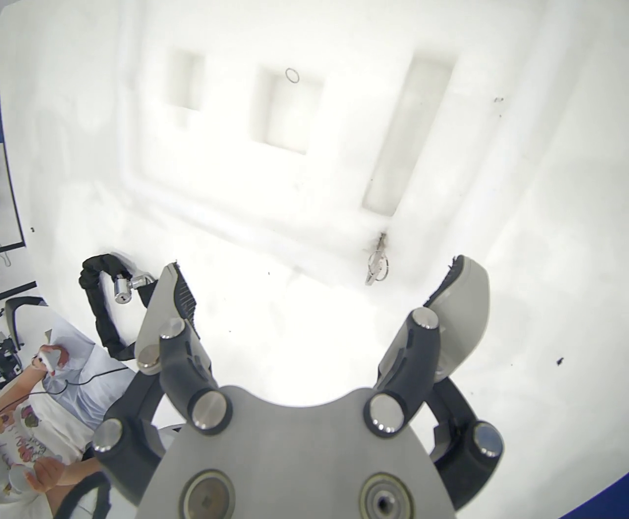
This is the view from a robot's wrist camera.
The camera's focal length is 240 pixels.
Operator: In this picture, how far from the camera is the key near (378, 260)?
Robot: Roughly 167 millimetres.
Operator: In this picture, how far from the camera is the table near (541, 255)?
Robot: Roughly 156 millimetres.
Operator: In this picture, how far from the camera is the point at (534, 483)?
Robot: Roughly 209 millimetres.
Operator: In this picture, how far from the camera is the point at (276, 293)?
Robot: Roughly 256 millimetres.
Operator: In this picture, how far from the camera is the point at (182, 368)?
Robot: Roughly 69 millimetres.
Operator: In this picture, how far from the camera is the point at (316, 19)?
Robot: Roughly 136 millimetres.
